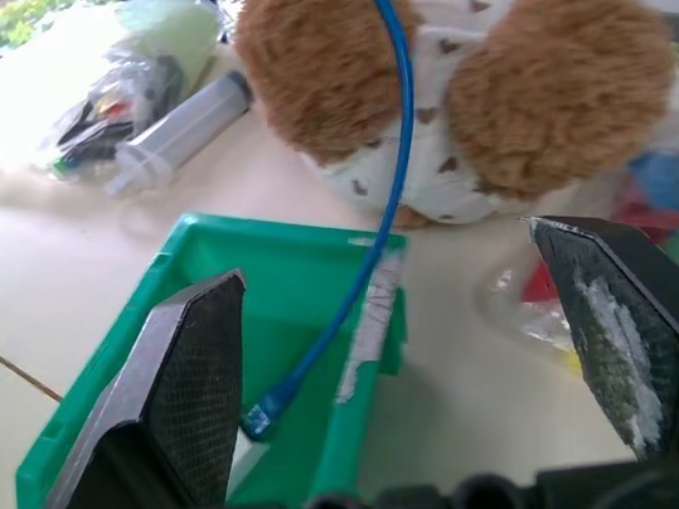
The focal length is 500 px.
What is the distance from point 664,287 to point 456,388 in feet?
0.65

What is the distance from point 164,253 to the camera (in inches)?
10.36

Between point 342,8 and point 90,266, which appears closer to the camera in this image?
point 342,8

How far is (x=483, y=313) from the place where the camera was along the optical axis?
271mm

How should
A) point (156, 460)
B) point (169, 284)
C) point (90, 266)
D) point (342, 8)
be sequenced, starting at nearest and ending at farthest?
point (156, 460), point (342, 8), point (169, 284), point (90, 266)

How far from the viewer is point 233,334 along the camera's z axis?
93 millimetres

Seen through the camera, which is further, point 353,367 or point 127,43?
point 127,43

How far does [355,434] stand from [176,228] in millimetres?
153

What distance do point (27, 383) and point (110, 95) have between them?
0.28m

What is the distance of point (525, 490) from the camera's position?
5.4cm

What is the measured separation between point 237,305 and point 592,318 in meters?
0.06

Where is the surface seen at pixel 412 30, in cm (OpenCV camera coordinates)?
(2.9, -8.8, 19.4)

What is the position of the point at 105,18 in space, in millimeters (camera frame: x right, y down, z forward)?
(-266, -268, 544)

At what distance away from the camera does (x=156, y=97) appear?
1.576 feet

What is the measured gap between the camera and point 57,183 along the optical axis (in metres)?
0.46

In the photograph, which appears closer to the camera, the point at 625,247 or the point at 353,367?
the point at 625,247

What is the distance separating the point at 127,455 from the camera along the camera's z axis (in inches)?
2.35

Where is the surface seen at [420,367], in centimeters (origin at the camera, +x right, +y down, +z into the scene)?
(4.2, 5.8, 26.0)

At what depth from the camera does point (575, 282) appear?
0.09 meters

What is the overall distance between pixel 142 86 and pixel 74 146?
0.285 feet

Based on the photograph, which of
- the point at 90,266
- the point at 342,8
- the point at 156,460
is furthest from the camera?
the point at 90,266

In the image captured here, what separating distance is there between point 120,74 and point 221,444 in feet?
1.61

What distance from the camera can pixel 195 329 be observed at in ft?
0.25
